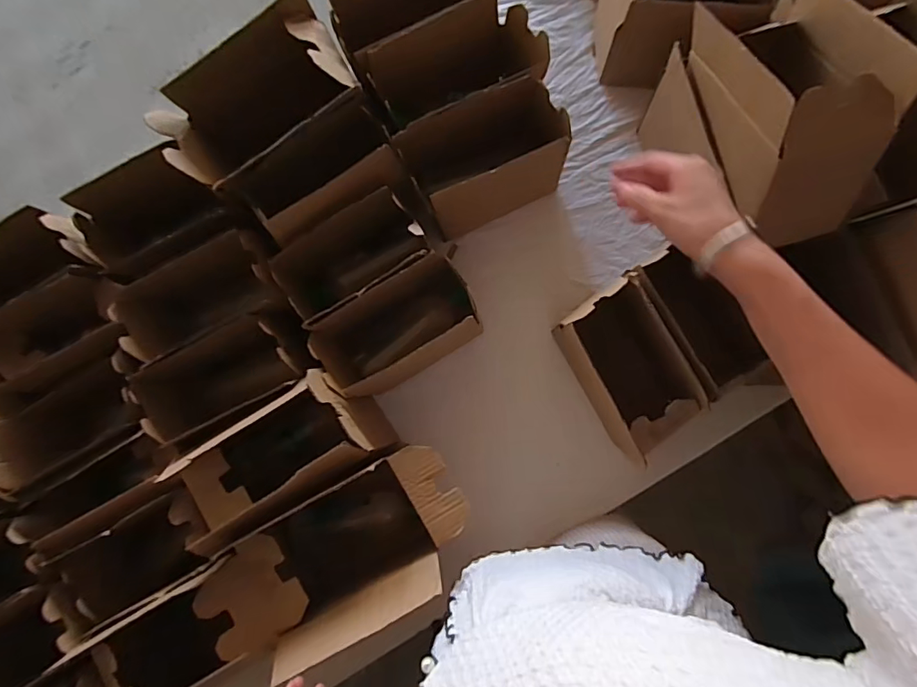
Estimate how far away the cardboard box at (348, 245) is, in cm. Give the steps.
Opposite edges: (286, 295), (409, 215)
True span ≈ 20.6 cm
Span in the image = √((409 - 286)² + (295 - 215)²) = 147 px
Focal length ≈ 490 px
Distance = focal length × true span / span in the image = 490 × 20.6 / 147 = 68.7 cm
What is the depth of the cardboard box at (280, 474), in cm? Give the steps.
Opposite edges: (188, 549), (389, 421)
True span ≈ 32.2 cm
Span in the image = √((389 - 188)² + (549 - 421)²) = 238 px
Distance = focal length × true span / span in the image = 490 × 32.2 / 238 = 66.3 cm
